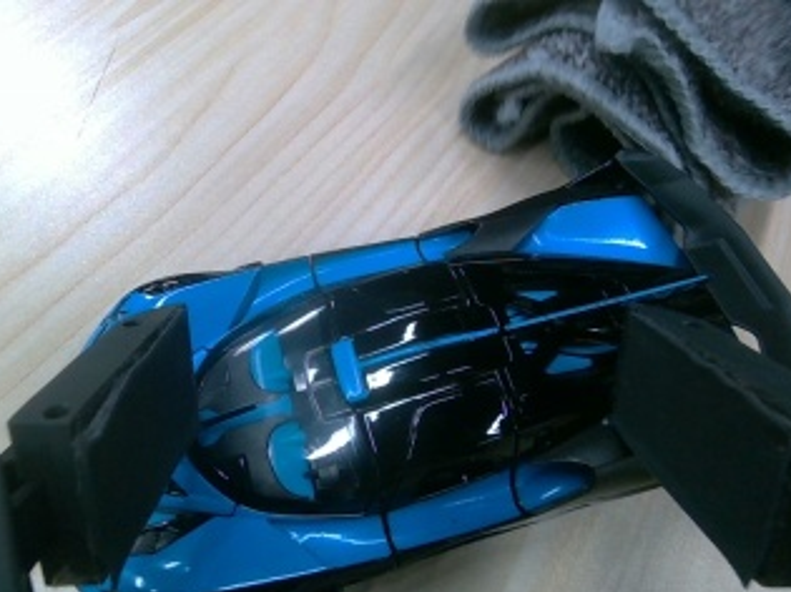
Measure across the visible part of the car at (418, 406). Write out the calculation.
Physical size: about 6.2 cm
Opposite edges: (374, 245), (456, 545)
Apparent size = sqrt((456 - 374)^2 + (545 - 245)^2) = 311 px
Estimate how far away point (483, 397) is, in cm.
9.6
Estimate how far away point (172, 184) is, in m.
0.157
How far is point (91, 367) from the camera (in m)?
0.070
